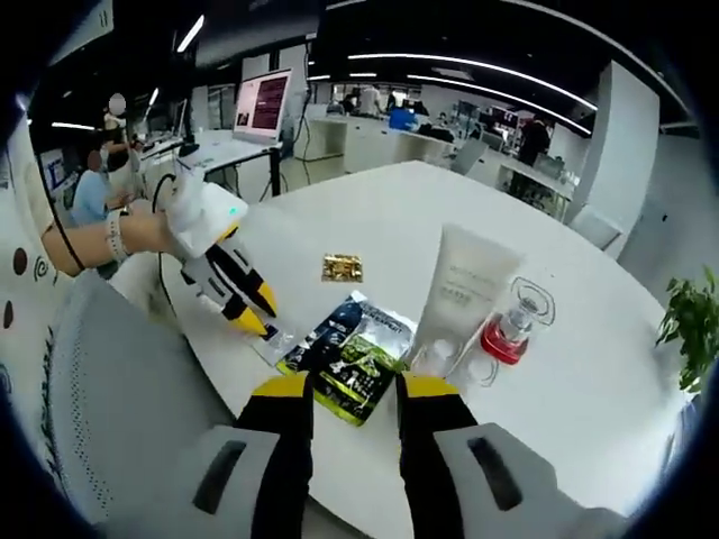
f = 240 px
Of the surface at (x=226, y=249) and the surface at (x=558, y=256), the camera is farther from the surface at (x=558, y=256).
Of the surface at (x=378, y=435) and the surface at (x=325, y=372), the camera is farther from the surface at (x=325, y=372).
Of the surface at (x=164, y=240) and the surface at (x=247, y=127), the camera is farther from the surface at (x=247, y=127).
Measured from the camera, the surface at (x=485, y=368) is 13.4 cm away.
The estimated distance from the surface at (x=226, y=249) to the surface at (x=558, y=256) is 78.5 cm.
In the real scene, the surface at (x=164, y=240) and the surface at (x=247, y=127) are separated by 66.6 cm, point to point.
